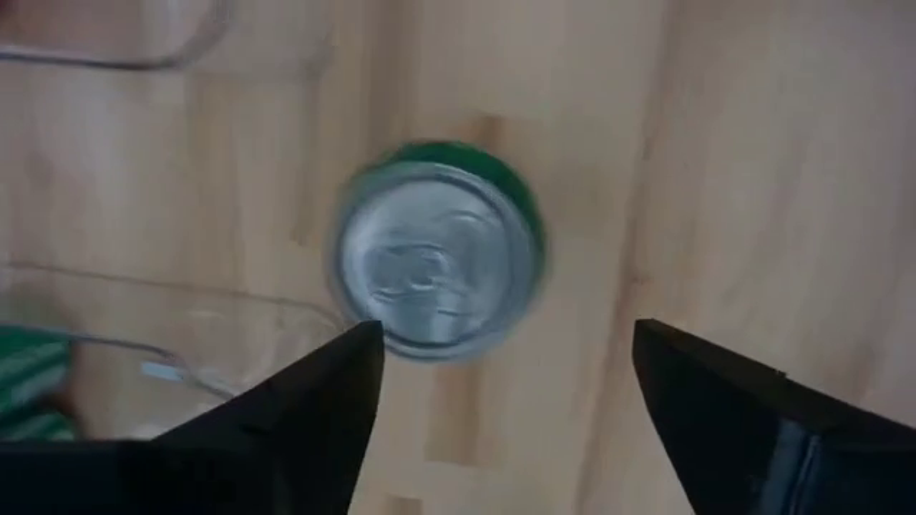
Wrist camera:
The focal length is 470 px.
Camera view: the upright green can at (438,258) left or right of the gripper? left
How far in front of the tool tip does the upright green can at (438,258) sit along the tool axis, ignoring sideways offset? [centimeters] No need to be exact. 2
